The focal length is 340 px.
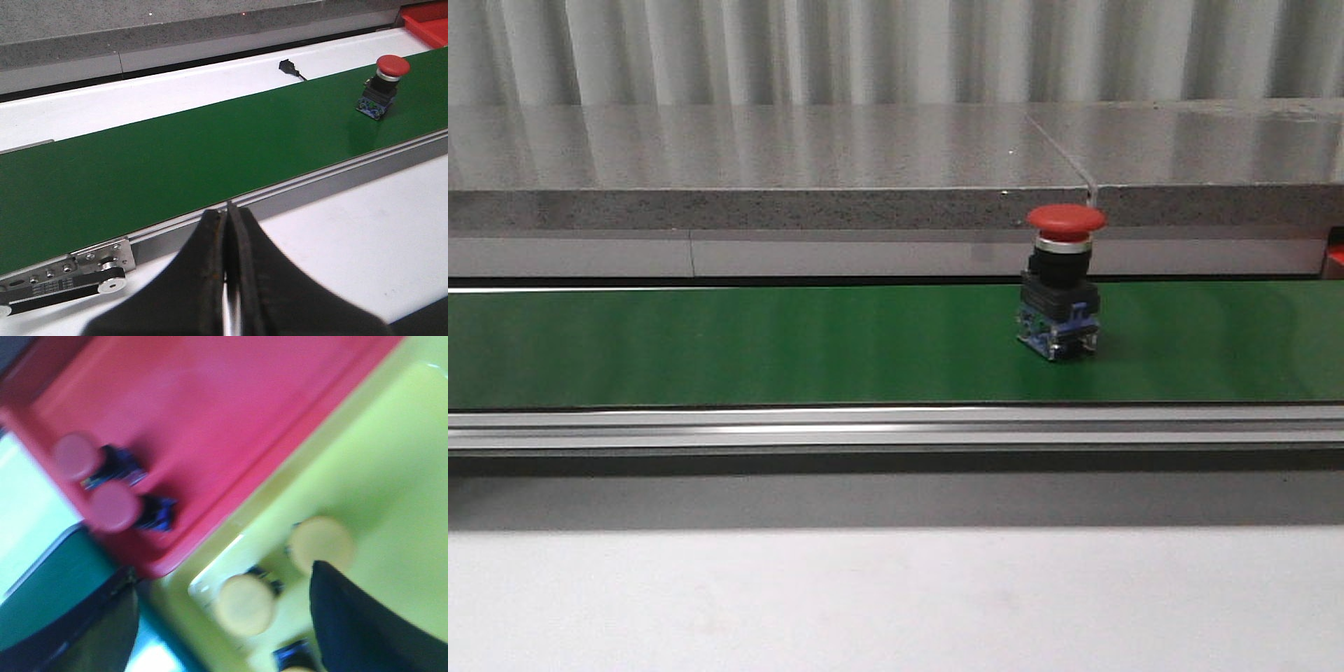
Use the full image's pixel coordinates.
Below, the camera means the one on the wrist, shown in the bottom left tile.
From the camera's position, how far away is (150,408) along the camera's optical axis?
0.334 meters

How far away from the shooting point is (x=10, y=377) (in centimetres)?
32.6

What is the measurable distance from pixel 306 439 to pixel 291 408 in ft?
0.154

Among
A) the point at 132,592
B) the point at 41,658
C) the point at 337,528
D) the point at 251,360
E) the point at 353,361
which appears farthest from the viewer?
the point at 251,360

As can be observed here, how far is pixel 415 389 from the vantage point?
28.2 centimetres

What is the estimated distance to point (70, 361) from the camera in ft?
1.175

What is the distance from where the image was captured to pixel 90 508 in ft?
0.816

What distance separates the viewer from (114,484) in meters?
0.245

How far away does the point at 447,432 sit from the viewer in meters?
0.274

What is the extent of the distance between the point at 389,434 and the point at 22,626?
32.1cm

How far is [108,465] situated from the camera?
11.16 inches

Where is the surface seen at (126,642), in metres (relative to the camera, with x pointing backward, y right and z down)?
(-0.100, -0.028, 0.042)

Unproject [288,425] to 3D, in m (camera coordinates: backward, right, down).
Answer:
(-0.300, 0.058, -0.061)

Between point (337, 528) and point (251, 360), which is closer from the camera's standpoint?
point (337, 528)

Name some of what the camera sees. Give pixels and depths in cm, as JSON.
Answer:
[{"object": "yellow tray", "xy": [378, 476], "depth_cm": 28.2}, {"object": "red tray", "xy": [231, 413], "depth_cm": 31.4}]

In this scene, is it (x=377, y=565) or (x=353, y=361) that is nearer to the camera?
(x=377, y=565)

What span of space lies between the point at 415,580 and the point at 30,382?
38.9 centimetres

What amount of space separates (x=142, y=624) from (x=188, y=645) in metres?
0.035
